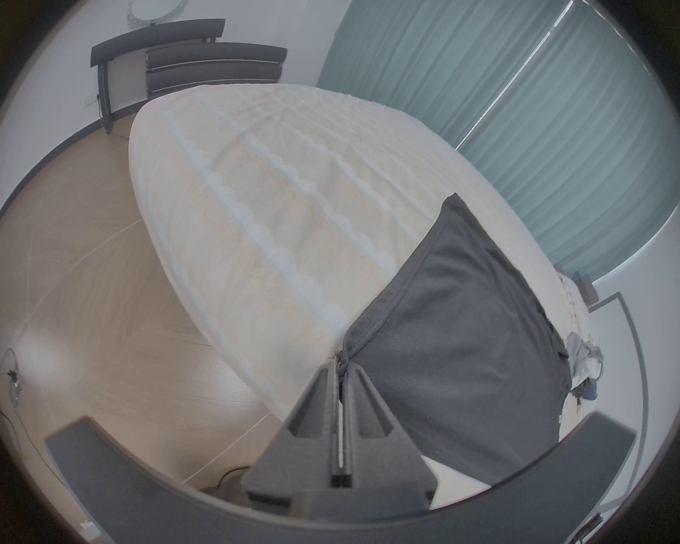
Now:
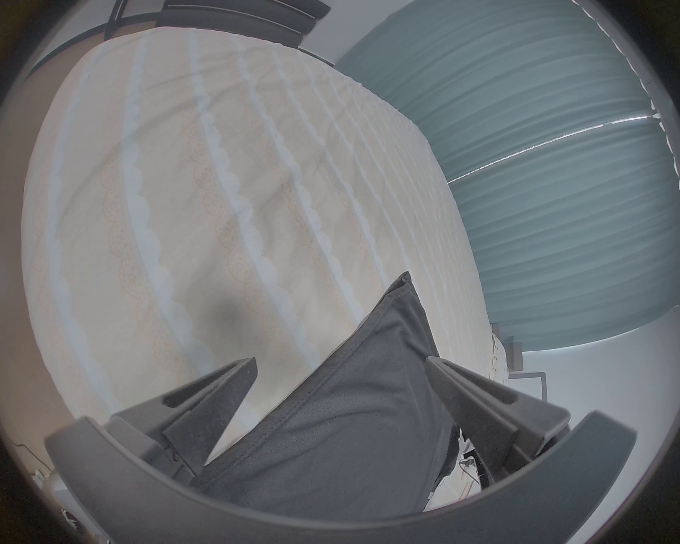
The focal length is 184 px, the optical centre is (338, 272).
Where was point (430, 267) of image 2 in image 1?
[468, 199]
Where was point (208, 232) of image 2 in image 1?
[323, 164]
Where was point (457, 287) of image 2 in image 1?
[501, 220]
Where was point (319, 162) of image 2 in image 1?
[360, 138]
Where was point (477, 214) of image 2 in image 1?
[493, 166]
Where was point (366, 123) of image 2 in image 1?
[370, 117]
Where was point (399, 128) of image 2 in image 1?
[393, 116]
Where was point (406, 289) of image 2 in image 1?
[455, 202]
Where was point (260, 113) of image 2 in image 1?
[311, 119]
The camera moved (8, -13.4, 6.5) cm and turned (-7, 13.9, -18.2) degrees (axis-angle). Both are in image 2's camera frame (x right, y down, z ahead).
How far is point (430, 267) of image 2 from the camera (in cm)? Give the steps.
Same point in image 1: (468, 199)
Lens distortion: too large to triangulate
Estimated depth ≈ 39.4 cm
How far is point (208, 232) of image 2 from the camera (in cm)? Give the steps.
Same point in image 1: (323, 164)
Lens distortion: too large to triangulate
Estimated depth ≈ 12.1 cm
